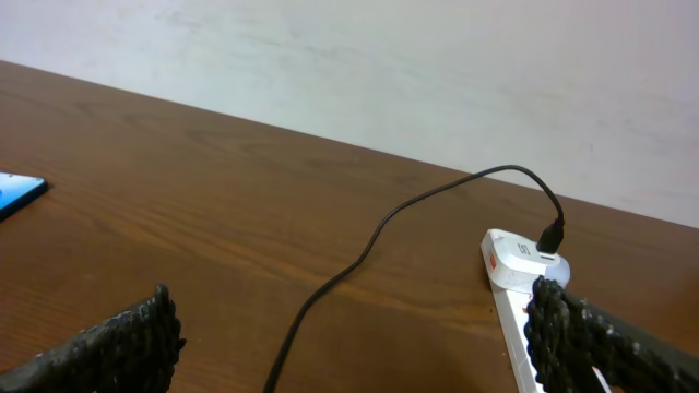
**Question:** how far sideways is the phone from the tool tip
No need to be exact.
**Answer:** 33 cm left.

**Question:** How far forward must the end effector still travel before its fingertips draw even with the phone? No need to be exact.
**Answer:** Around 26 cm to go.

